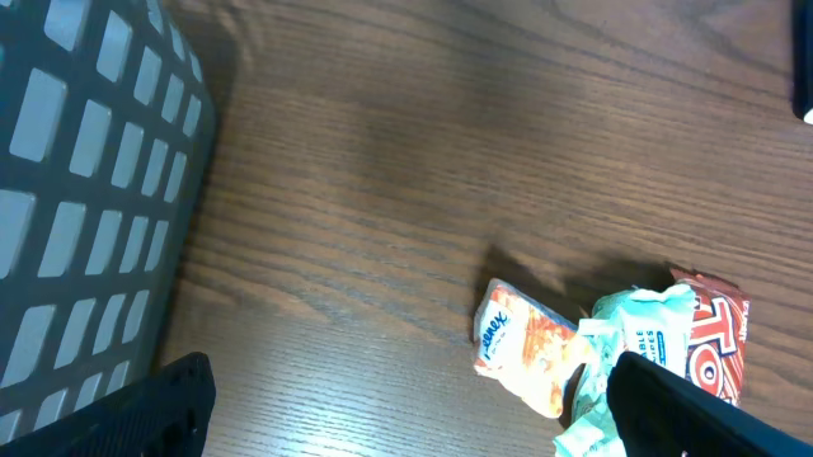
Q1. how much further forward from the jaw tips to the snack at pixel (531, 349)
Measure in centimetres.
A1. It's 9.5 cm.

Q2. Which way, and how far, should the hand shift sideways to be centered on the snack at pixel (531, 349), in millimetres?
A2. That's 64 mm right.

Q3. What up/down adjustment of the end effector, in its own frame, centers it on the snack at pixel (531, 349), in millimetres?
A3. Move the gripper 79 mm down.

